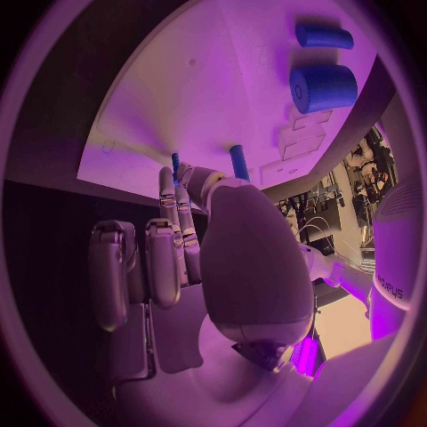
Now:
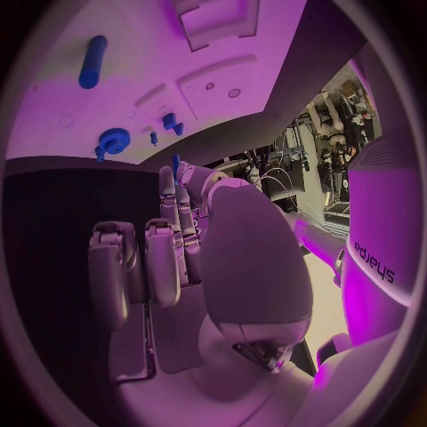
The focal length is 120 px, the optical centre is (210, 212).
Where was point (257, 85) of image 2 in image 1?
[306, 162]
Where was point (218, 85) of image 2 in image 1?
[283, 167]
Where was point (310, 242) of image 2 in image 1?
[345, 282]
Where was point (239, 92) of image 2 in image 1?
[294, 168]
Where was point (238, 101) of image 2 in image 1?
[292, 172]
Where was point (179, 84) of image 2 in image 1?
[261, 168]
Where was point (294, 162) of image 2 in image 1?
[329, 200]
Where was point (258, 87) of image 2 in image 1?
[307, 162]
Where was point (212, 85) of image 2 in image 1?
[280, 168]
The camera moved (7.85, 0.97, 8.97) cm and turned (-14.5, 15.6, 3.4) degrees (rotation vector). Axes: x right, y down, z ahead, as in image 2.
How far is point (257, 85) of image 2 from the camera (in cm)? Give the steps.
In image 1: (306, 162)
Lens distortion: too large to triangulate
Depth ≈ 15.8 cm
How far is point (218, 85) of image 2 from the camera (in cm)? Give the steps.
In image 1: (283, 167)
Lens distortion: too large to triangulate
Depth ≈ 14.4 cm
